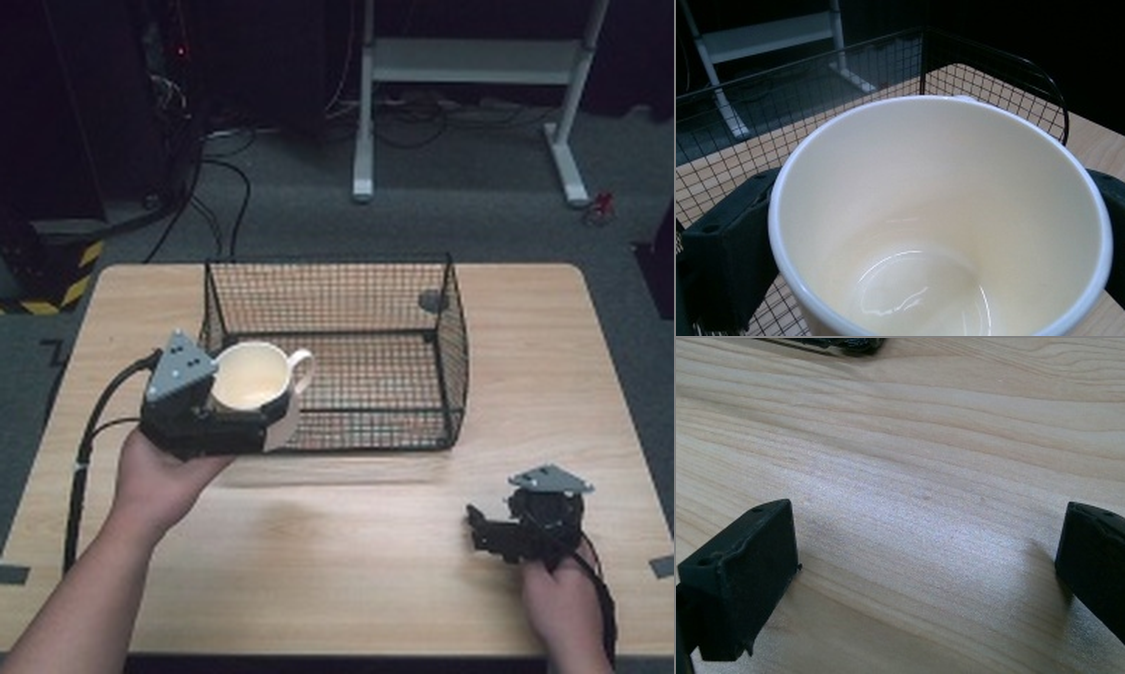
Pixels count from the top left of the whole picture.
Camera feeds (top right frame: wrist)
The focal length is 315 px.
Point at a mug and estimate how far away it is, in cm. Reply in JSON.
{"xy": [936, 221], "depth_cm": 12.6}
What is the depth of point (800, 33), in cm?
186.2
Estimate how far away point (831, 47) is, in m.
2.076
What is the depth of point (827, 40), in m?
2.038
